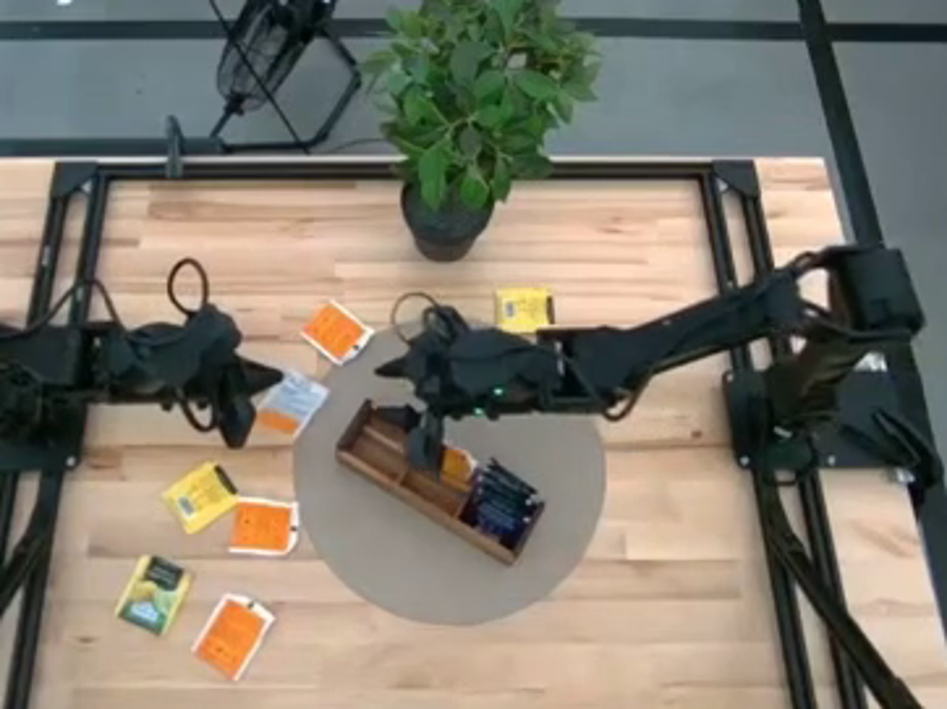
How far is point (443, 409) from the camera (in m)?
0.867
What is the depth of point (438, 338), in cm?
83.3
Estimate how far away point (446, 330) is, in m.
0.895
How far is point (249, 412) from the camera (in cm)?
87.9
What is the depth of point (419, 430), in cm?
83.6
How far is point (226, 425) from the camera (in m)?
0.886
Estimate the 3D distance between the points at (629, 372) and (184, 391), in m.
0.465
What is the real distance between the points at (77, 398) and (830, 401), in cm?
78.0
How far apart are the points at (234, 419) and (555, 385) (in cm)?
33.6
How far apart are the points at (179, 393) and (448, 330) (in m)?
0.298
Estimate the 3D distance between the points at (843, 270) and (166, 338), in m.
0.618
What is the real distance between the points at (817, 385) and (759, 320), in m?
0.222
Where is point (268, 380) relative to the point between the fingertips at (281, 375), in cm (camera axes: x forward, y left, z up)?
-2.2, 1.2, -0.4
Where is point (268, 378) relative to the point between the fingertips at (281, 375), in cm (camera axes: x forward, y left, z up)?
-2.5, 1.2, -0.1
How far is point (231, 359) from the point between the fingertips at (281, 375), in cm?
7.0
